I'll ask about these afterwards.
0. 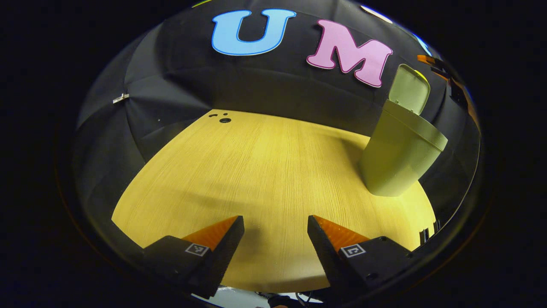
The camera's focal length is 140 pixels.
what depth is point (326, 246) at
The camera is 7.9 centimeters from point (326, 246).
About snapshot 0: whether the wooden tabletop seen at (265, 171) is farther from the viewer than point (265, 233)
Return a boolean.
True
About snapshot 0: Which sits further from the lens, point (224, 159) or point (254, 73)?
Probably point (254, 73).
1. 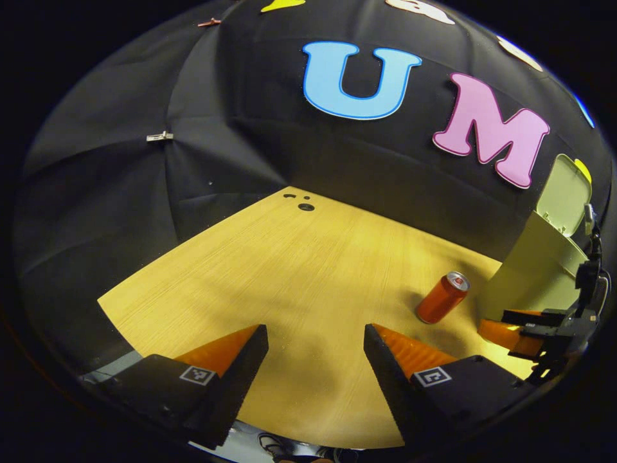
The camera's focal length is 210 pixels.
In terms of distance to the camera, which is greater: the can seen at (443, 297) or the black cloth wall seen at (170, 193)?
Looks like the black cloth wall.
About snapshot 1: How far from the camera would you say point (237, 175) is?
Approximately 69.2 centimeters.
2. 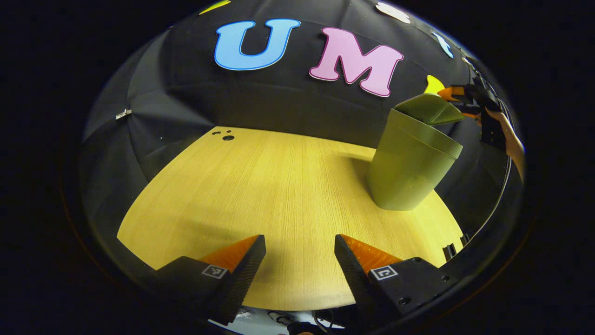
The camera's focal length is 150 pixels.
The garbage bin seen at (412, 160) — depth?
25.9 centimeters.
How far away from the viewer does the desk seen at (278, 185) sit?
39.3 centimeters, roughly.
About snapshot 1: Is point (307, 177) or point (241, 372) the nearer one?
Going with point (241, 372).
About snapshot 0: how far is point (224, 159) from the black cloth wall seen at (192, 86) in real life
Just about 48.1 centimeters.
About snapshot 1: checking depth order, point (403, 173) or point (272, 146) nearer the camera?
Pretty sure it's point (403, 173).
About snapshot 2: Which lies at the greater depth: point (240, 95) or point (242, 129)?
Point (242, 129) is further.
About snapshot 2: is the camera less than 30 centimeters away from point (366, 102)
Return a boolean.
False
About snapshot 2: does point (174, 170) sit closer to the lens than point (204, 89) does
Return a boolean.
True
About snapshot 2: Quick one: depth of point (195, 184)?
Depth: 33.0 centimeters.
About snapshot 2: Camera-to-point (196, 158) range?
Roughly 42.4 centimeters.
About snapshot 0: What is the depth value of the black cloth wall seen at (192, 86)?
Roughly 48.5 centimeters from the viewpoint.
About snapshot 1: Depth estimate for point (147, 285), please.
Roughly 27.1 centimeters.
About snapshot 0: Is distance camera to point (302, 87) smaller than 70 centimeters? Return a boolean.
True
